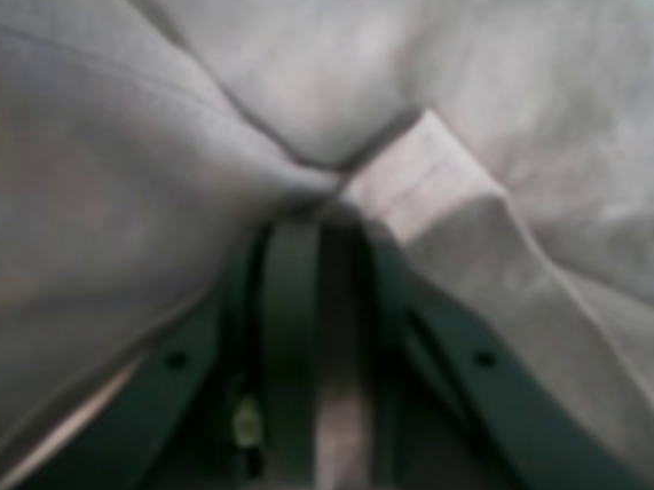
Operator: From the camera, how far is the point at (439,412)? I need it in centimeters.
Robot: 8.0 cm
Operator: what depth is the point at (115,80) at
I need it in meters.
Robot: 0.118 m
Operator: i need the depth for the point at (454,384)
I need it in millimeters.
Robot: 79 mm
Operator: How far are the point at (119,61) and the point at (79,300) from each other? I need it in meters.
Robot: 0.046 m
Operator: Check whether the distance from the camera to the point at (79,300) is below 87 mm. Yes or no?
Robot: no
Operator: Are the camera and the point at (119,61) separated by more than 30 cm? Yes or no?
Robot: no
